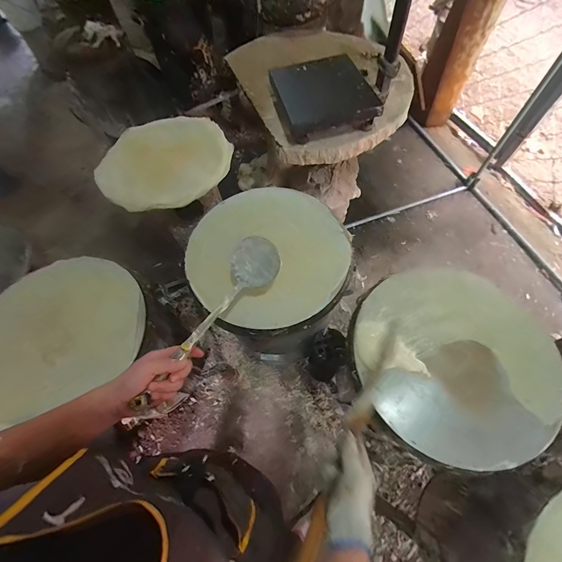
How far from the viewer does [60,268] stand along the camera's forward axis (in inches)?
30.07

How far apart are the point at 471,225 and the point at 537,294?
1.624 feet

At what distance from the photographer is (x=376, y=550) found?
108.9 cm

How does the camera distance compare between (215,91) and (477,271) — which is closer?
(477,271)

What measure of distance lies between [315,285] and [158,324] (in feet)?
1.49

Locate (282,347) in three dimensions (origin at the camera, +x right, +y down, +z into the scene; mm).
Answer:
(5, 203, 902)

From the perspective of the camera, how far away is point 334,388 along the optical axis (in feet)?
3.42

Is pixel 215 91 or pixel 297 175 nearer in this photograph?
pixel 297 175

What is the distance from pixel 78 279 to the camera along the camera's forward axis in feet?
2.60

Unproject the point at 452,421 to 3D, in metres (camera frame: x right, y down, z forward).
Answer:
(0.315, 0.259, 0.540)

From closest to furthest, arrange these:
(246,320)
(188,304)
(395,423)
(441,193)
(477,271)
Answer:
(395,423)
(246,320)
(188,304)
(477,271)
(441,193)

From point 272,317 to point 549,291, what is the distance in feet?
5.52

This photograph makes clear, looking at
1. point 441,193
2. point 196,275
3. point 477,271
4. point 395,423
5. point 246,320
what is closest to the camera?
point 395,423

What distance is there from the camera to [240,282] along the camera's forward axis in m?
0.58

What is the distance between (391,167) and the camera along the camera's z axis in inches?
80.15

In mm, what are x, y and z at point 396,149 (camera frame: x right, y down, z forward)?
(821, -934, 2086)

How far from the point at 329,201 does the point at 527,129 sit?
4.815ft

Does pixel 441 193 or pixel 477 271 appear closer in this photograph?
pixel 477 271

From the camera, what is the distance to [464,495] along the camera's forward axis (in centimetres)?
69.9

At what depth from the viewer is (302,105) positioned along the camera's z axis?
117.6cm

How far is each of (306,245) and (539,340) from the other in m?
0.52

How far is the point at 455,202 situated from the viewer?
1.83 metres

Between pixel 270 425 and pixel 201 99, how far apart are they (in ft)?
7.18
